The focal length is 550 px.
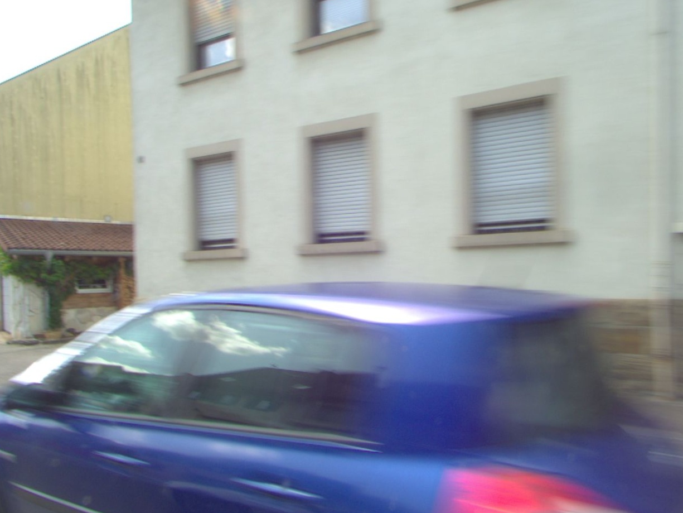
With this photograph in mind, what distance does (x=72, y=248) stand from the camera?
1381 cm

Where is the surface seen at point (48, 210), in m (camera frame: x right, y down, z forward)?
(-9.66, -1.45, 18.68)

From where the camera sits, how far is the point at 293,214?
848 centimetres

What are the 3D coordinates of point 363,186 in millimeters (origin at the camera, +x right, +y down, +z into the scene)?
(331, -973, 7974)

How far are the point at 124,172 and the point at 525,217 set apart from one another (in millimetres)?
16948

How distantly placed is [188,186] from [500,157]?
5.41 m

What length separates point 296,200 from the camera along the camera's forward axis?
844 cm

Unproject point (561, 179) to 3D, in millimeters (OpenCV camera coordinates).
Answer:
(2572, -858, 6321)

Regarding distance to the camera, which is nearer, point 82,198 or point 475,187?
point 475,187

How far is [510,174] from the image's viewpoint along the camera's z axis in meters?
6.81

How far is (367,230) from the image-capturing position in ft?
25.9

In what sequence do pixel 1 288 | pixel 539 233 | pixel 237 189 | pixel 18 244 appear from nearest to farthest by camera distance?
pixel 539 233, pixel 237 189, pixel 18 244, pixel 1 288

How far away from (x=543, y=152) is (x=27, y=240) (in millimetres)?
12718

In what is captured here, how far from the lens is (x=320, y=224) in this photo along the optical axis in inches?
330

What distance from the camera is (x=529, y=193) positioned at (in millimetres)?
6699

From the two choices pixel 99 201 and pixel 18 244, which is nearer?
pixel 18 244

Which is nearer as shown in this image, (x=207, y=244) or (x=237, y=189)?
(x=237, y=189)

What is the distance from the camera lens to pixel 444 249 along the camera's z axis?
23.4ft

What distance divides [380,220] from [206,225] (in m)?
3.57

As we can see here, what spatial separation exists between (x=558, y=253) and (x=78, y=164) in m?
17.5

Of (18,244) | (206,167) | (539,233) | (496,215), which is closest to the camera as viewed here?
(539,233)

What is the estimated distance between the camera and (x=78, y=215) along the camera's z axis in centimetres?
1922

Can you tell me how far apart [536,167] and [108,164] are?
55.8 feet
